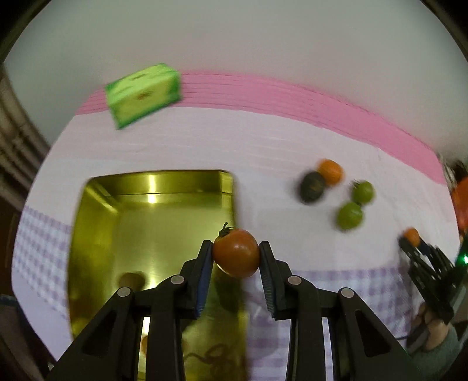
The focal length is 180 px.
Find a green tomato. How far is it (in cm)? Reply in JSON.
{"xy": [350, 214], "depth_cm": 18.2}
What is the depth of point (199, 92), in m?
0.307
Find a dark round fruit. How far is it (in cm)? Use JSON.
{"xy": [312, 184], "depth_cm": 19.6}
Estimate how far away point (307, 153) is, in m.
0.252
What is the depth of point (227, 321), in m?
0.149
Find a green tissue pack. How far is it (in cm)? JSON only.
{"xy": [153, 88], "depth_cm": 23.4}
